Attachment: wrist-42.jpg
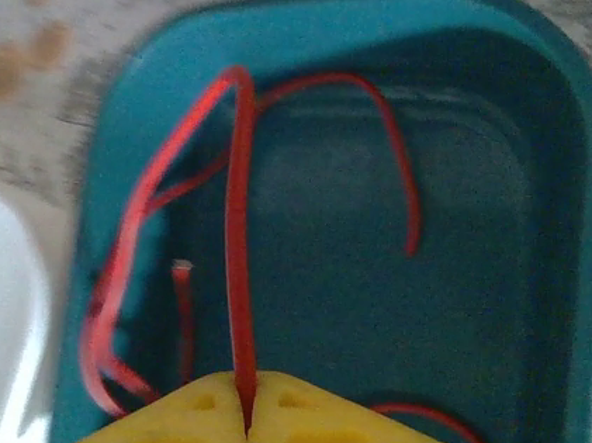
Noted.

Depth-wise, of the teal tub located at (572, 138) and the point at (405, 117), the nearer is the teal tub located at (572, 138).
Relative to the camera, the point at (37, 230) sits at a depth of 21.1 cm.
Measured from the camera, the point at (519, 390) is 19.3 cm away.
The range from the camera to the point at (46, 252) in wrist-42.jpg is 20.7 cm.
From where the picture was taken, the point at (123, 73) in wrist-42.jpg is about 19.2 cm away.
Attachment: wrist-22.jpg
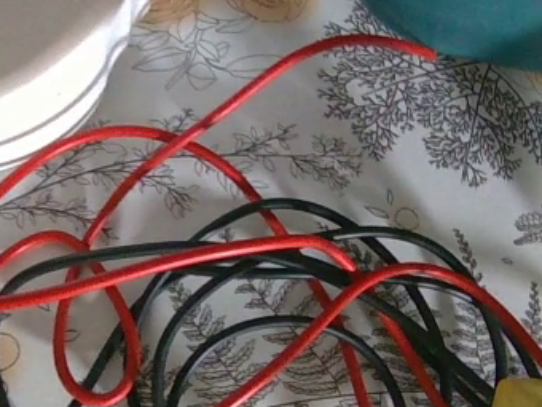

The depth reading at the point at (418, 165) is 20.1 cm.
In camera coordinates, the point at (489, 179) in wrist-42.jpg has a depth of 20.2 cm.
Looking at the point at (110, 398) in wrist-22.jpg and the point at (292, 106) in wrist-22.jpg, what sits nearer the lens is the point at (110, 398) in wrist-22.jpg.
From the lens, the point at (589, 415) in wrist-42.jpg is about 13.2 cm away.
